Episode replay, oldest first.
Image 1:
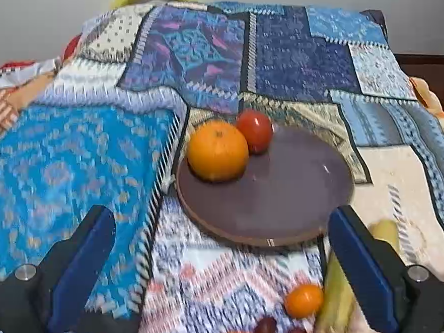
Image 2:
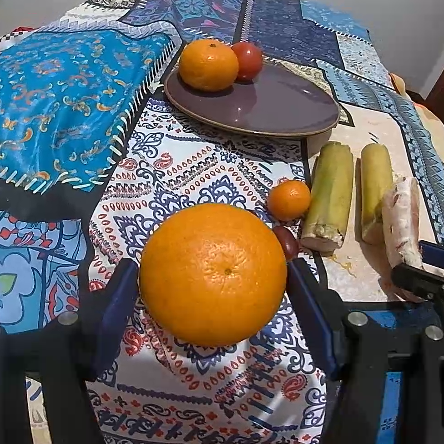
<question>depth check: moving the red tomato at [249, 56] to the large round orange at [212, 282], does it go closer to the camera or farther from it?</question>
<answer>closer</answer>
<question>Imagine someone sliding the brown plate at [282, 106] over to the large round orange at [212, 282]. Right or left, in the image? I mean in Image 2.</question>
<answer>left</answer>
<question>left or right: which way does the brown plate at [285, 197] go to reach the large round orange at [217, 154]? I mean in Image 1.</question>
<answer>left</answer>
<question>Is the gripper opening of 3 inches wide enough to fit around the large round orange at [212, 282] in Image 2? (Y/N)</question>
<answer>Y</answer>
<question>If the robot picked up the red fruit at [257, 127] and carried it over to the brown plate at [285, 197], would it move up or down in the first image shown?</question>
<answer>down</answer>
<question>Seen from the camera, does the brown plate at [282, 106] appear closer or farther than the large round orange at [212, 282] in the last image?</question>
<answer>farther</answer>
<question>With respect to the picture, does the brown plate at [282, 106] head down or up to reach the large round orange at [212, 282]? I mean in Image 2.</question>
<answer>down</answer>
